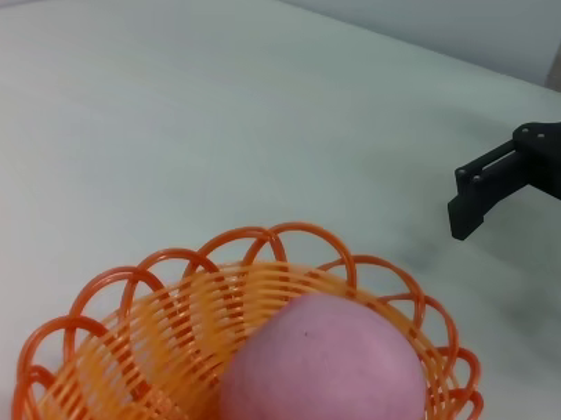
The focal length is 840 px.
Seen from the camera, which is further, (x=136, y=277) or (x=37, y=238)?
(x=37, y=238)

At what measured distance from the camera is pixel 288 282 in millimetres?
316

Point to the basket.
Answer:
[89, 393]

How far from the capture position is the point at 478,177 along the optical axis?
357 millimetres

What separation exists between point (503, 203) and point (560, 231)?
0.04 m

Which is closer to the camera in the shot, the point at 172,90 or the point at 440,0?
the point at 172,90

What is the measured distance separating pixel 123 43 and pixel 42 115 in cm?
14.8

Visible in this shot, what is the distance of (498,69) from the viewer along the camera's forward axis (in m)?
0.75

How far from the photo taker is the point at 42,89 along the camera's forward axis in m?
0.49

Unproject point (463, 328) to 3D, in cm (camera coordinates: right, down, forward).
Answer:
(7.9, 5.1, 36.3)

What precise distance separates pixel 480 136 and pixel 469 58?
7.64 inches

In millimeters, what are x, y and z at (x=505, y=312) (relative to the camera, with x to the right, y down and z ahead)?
(102, 47, 382)

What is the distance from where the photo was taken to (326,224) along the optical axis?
420 millimetres

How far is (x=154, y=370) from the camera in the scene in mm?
273

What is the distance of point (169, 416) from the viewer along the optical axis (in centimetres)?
26.5

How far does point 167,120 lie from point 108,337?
24.6 cm

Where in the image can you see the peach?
[321,393]

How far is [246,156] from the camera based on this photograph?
0.47m

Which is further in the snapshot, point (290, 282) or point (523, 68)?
point (523, 68)
